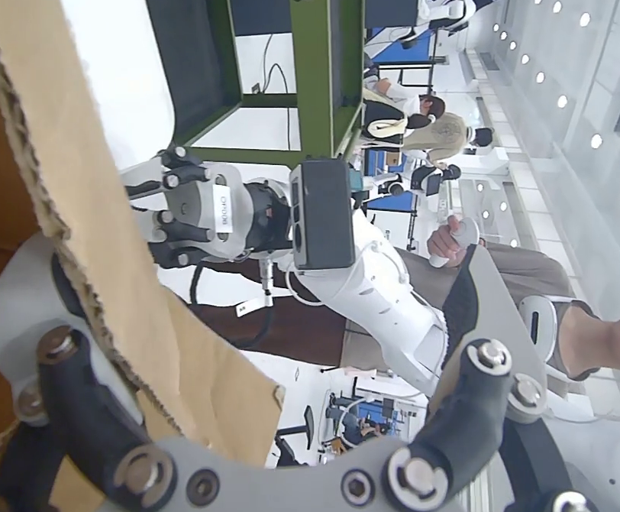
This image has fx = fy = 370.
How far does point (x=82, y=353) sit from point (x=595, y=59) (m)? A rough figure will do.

6.89 m

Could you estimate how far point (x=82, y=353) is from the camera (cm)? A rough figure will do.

7 cm

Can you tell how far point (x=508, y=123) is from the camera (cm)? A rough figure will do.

653 cm

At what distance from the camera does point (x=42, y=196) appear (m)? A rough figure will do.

0.07 m

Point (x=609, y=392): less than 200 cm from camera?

no

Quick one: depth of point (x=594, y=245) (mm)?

5055 mm

